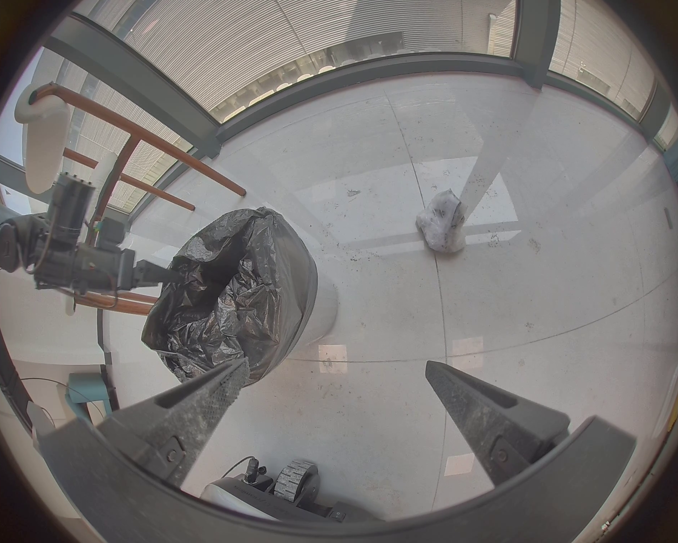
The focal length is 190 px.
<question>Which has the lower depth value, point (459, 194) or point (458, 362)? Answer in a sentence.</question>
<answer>From the camera's viewpoint, the closer of point (459, 194) and point (458, 362) is point (458, 362).</answer>
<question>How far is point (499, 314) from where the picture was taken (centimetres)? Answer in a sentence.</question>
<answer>From the look of it, point (499, 314) is 29.1 cm from the camera.</answer>
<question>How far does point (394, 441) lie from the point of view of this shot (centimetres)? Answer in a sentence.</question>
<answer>The camera sees point (394, 441) at a depth of 30.2 cm.</answer>
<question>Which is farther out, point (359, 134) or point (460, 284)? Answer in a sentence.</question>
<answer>For point (359, 134) versus point (460, 284), the deeper object is point (359, 134).</answer>
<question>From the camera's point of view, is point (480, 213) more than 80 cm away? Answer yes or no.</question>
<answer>no</answer>
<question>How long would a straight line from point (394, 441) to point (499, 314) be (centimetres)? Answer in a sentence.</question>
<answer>The direct distance between point (394, 441) and point (499, 314) works out to 34.5 cm.</answer>
